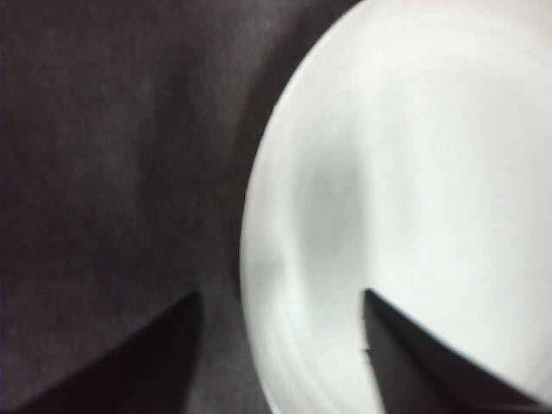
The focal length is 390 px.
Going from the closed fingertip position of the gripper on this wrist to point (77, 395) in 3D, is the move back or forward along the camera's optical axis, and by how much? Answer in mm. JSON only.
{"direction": "back", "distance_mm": 52}

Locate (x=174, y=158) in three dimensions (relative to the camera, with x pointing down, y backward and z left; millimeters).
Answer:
(-17, -134, 37)

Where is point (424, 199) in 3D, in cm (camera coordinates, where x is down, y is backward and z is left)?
(-0.3, -16.3, -5.9)

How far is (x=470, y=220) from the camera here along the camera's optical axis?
0.170m

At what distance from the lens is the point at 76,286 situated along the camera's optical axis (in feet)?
0.409

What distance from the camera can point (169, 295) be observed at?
13.4 cm

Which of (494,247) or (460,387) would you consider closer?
(460,387)

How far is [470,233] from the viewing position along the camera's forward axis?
0.554 ft

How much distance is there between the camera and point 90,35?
0.125 metres

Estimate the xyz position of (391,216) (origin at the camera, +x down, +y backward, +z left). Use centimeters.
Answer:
(0.3, -15.8, -4.4)

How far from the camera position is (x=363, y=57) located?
0.148m

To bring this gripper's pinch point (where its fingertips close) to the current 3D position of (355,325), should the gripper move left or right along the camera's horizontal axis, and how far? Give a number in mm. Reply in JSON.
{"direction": "right", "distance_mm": 28}

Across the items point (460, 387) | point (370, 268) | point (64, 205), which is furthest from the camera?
point (370, 268)

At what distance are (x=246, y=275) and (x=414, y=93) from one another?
0.098m

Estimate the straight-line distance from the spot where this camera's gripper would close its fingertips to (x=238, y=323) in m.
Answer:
0.028

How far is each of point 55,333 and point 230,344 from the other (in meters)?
0.056

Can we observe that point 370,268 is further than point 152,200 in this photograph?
Yes

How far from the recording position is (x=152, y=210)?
0.432 ft

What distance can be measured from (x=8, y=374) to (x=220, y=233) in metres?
0.077

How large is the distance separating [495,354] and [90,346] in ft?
0.532

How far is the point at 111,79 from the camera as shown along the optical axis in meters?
0.127

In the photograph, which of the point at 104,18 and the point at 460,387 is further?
the point at 104,18

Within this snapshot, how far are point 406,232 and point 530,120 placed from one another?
0.080 m

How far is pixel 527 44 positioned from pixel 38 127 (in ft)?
0.641

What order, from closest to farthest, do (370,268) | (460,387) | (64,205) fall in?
(460,387)
(64,205)
(370,268)

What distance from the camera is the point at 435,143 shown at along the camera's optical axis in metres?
0.163

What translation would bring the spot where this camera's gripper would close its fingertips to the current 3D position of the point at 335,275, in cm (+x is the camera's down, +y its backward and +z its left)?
(-0.4, -2.6, -1.9)
